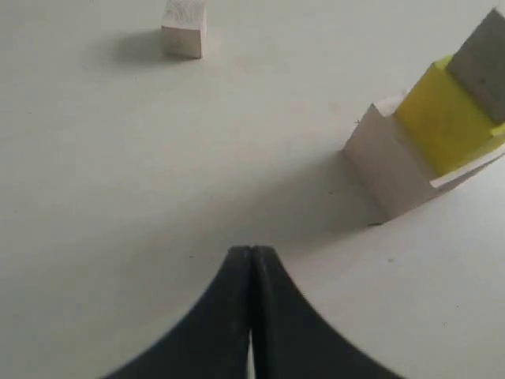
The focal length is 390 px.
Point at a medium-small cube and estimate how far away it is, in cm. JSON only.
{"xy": [185, 17], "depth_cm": 38.6}
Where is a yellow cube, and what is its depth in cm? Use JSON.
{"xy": [439, 114], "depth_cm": 26.4}
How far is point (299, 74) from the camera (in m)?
0.42
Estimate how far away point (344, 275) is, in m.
0.33
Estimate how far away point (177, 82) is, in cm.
40.0
